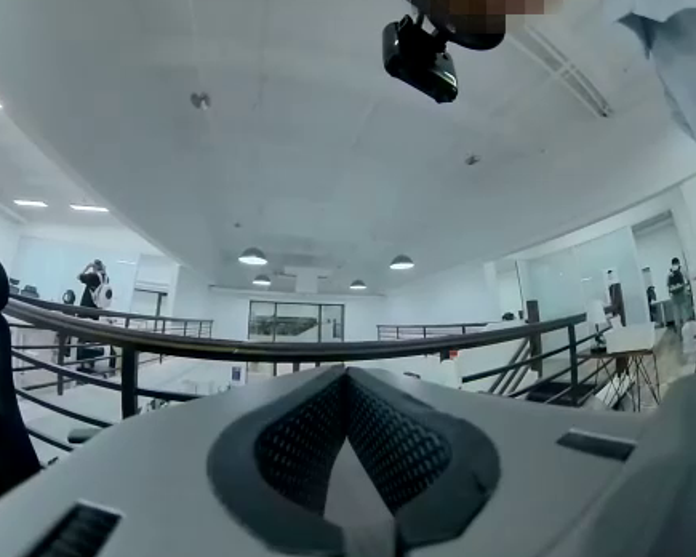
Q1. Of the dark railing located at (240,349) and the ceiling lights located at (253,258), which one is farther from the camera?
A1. the ceiling lights

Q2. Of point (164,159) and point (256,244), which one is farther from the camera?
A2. point (256,244)

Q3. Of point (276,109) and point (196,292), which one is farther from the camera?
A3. point (196,292)

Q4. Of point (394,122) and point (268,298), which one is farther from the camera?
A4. point (268,298)

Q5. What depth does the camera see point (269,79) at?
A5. 2.03 m

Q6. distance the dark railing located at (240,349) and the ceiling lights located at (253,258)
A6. 3.57 m

